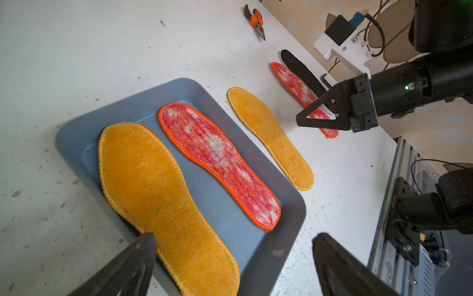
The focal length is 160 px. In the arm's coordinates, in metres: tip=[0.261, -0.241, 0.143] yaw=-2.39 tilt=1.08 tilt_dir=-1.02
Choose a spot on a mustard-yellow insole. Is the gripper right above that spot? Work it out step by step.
Mustard-yellow insole: at (253, 112)
Spot straight below the gripper: (199, 249)
Offset right in the picture: about 0.084 m
Offset up in the picture: about 0.227 m
Picture right, in the arm's axes = (cos(yaw), sin(yaw)) = (cos(-2.39), sin(-2.39)) = (-0.731, -0.683)
Picture up, in the arm's axes = (-sin(yaw), cos(yaw)) = (0.683, -0.731)
Move = offset right * picture right + offset up * picture up = 0.084 * (-0.731, -0.683) + 0.227 * (0.683, -0.731) = (0.094, -0.223) m
Goal = tip + move = (0.261, -0.241) + (0.094, -0.223) = (0.355, -0.464) m
Length of the move = sqrt(0.094^2 + (-0.223)^2) = 0.242 m
Lined up (within 0.02 m)? 0.242 >= 0.02, so no
